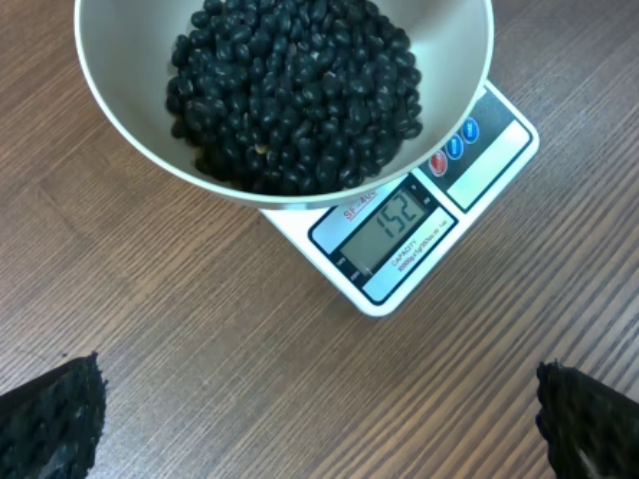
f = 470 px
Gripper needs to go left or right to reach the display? Right
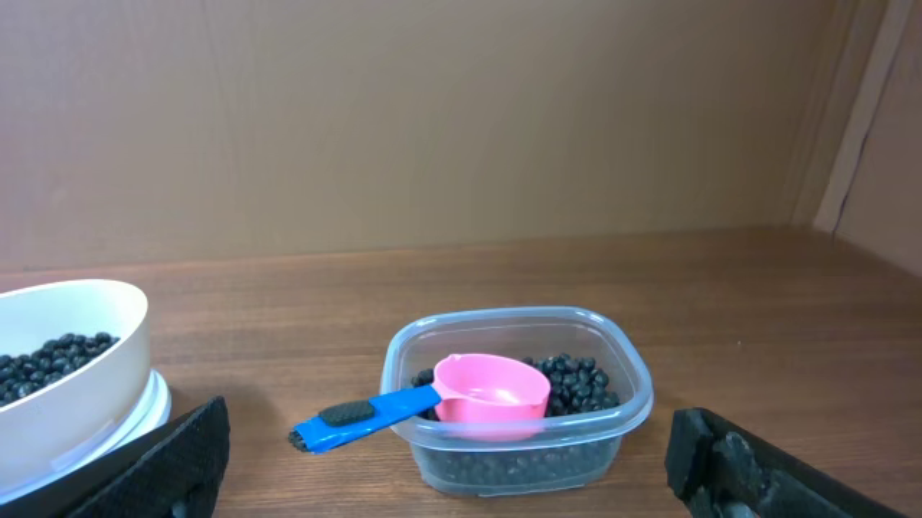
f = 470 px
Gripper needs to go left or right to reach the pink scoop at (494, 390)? Right
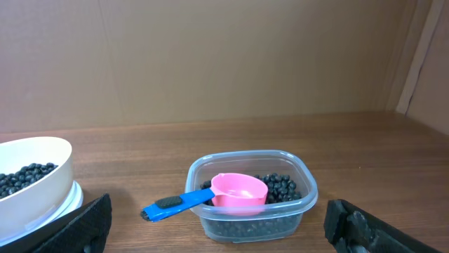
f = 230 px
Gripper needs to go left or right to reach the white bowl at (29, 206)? Left
